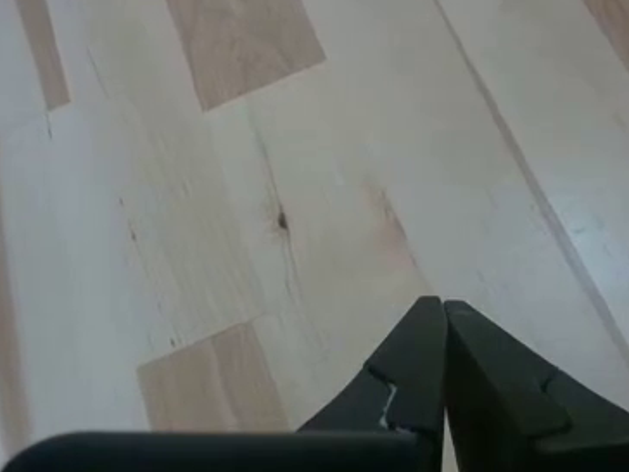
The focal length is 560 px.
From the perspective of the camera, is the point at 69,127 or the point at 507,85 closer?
the point at 507,85

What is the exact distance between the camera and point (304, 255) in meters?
0.173

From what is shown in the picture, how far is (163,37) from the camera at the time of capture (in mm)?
210

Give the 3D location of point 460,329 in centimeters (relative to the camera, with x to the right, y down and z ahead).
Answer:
(2.3, 1.5, 8.7)

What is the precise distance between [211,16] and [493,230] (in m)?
0.128

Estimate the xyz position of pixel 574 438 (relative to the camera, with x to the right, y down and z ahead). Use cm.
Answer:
(2.7, 2.1, 5.5)

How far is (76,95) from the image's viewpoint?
0.688 feet

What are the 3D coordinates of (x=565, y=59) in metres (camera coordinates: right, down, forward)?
(0.082, -0.058, 0.172)

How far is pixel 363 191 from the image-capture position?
175mm

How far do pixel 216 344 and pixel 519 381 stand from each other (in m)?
0.117

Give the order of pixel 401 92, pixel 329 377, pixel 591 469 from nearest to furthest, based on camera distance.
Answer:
pixel 591 469 → pixel 329 377 → pixel 401 92

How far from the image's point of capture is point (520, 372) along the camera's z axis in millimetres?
71

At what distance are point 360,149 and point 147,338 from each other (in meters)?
0.087

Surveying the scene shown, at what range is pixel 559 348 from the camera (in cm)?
14.8

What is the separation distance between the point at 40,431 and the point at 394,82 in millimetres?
151

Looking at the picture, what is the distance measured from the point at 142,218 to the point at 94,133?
3.9cm

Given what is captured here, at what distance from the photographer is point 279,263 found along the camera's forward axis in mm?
174

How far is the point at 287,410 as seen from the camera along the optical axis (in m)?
0.161

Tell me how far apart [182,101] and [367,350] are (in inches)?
4.20

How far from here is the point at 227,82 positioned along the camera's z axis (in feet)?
0.649

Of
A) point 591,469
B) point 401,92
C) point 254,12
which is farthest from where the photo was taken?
point 254,12

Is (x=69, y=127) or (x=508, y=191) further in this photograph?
(x=69, y=127)

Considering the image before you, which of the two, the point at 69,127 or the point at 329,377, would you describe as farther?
the point at 69,127
